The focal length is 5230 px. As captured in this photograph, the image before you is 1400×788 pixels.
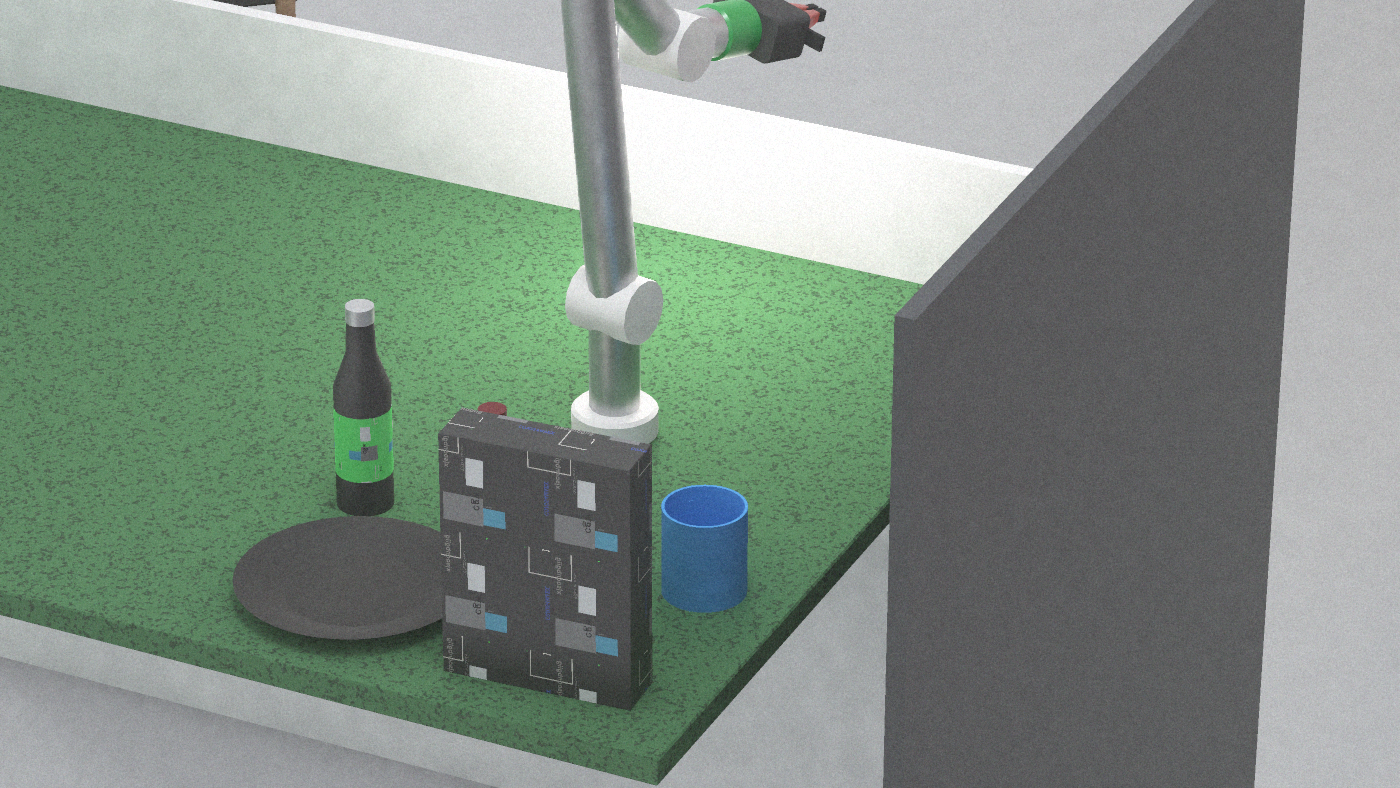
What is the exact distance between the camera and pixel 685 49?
544.9 cm

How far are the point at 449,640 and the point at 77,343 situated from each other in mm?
818

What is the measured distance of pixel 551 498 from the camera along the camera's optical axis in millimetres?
5006

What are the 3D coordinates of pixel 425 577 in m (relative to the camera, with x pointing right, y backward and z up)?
(-0.278, -5.299, -0.186)

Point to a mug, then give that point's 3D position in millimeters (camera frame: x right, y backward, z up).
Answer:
(704,548), at (4, -5215, -154)

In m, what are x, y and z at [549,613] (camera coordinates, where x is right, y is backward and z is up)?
(-0.146, -5.069, -0.213)

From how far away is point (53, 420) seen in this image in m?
5.597

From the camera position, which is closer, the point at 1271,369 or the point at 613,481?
the point at 613,481

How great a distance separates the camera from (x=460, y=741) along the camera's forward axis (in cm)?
647.7

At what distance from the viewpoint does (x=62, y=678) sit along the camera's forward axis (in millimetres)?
6706

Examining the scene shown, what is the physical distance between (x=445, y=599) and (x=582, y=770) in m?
1.334

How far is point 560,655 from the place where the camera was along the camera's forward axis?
16.690 feet

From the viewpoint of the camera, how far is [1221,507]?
565.2 cm

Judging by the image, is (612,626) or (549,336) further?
(549,336)

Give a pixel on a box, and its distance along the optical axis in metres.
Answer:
(546, 557), 5.040 metres

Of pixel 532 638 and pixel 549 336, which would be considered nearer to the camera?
pixel 532 638

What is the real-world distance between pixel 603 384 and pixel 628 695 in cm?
53.7

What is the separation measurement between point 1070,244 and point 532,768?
166.7 cm

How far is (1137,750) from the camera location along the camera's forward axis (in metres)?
5.554
